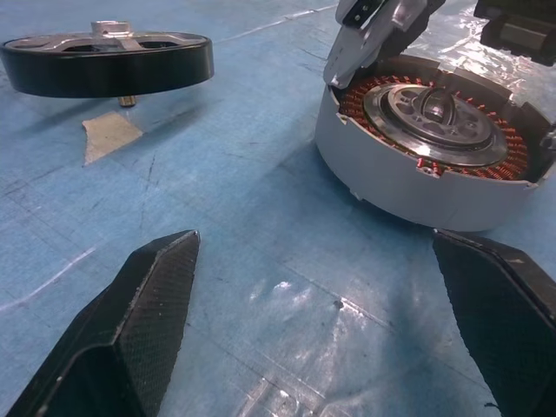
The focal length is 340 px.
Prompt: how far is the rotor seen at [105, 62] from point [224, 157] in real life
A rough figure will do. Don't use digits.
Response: Five centimetres

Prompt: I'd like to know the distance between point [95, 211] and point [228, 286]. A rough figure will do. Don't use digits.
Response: Five centimetres

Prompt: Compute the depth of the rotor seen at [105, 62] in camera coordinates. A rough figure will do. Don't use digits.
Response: Twelve centimetres

